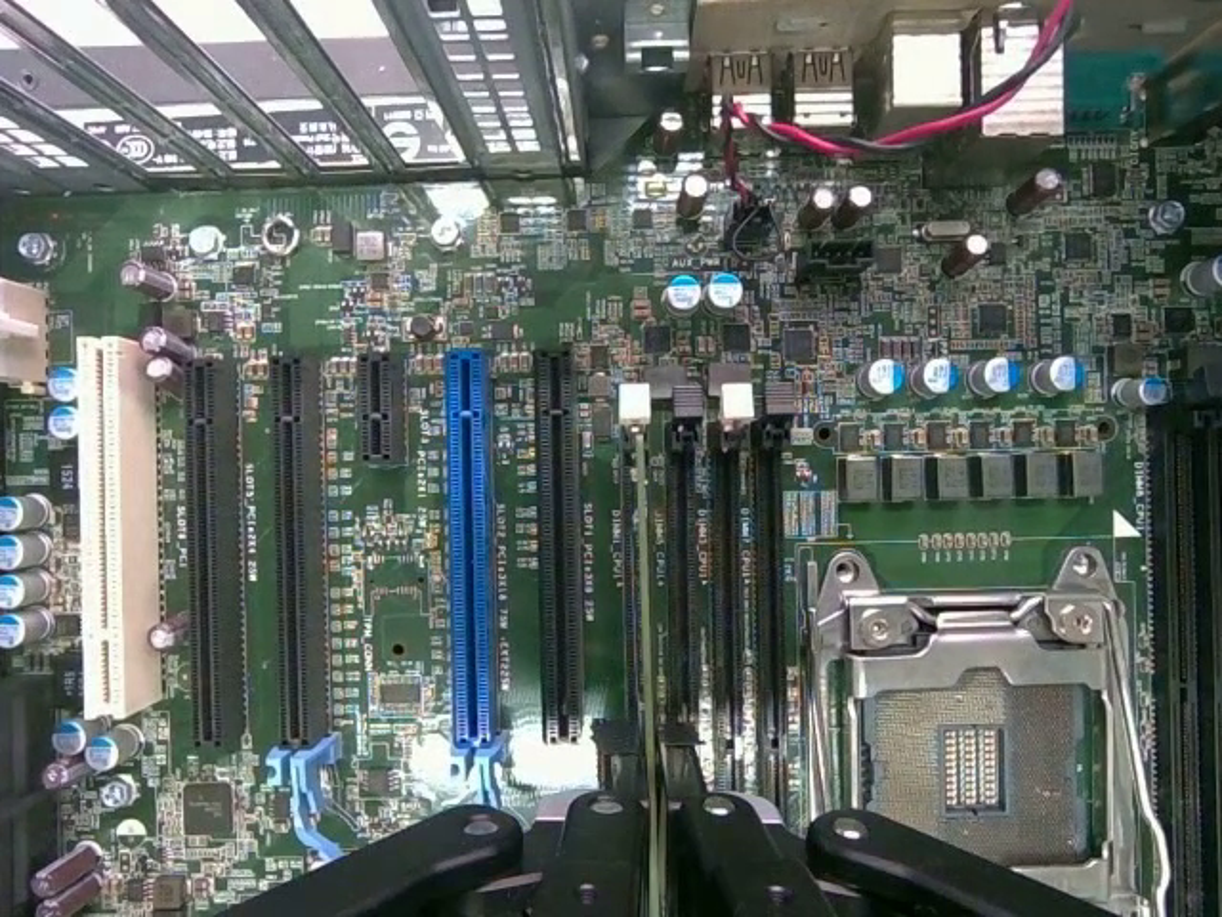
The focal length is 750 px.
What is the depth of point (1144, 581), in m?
0.176
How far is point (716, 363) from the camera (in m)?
0.174
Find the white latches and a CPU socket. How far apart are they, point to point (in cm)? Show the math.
White latches: at (636, 404), depth ≈ 16.1 cm
CPU socket: at (972, 746), depth ≈ 17.5 cm
Offset across the image ≈ 11.2 cm
Depth offset = 17.5 - 16.1 = 1.4 cm
Straight-line distance = sqrt(offset across the image^2 + depth offset^2) = sqrt(11.2^2 + 1.4^2) = 11.3 cm
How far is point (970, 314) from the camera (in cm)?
17.8
